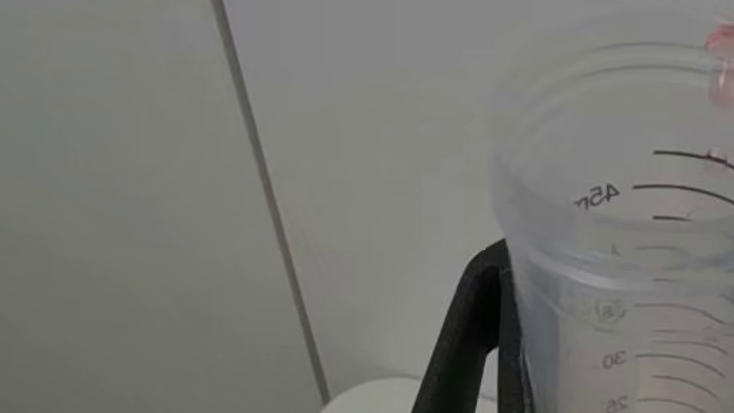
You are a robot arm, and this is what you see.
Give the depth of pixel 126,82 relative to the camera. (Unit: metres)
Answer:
0.339 m
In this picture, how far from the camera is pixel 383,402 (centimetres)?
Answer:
36.3 cm
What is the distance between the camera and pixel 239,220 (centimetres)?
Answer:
35.6 cm
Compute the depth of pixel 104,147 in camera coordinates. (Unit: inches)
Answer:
14.5 in
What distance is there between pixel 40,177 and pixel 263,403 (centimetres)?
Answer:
13.1 cm
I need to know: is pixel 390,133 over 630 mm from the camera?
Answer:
no
